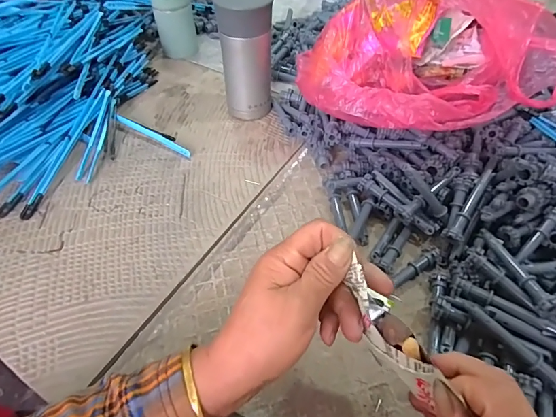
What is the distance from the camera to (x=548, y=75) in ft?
1.242

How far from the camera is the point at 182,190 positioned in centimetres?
47.6

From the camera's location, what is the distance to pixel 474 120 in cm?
38.6

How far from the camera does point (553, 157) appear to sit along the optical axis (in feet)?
1.350

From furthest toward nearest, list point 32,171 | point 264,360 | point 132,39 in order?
point 132,39 → point 32,171 → point 264,360

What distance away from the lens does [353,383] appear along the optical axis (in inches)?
13.30

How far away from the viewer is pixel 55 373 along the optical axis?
34.5cm

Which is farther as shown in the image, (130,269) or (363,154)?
(363,154)

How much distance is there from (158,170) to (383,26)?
1.103 feet

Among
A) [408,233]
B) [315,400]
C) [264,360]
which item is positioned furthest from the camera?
[408,233]

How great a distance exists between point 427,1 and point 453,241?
28.3 centimetres

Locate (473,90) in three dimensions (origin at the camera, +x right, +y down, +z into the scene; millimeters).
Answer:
(211, -128, 397)

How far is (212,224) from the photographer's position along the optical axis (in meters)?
0.443

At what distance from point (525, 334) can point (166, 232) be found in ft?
1.184

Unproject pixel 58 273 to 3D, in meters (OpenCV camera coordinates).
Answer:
(-0.224, 0.064, 0.403)

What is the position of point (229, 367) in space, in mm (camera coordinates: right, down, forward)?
(-29, 95, 242)

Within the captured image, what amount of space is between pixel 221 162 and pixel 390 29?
0.884ft

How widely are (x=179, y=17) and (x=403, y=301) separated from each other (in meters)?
0.563

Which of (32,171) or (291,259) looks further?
(32,171)

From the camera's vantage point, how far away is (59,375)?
0.345 meters

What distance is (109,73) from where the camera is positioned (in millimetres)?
551

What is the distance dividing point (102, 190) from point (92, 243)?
7.8cm

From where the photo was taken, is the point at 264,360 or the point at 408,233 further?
the point at 408,233
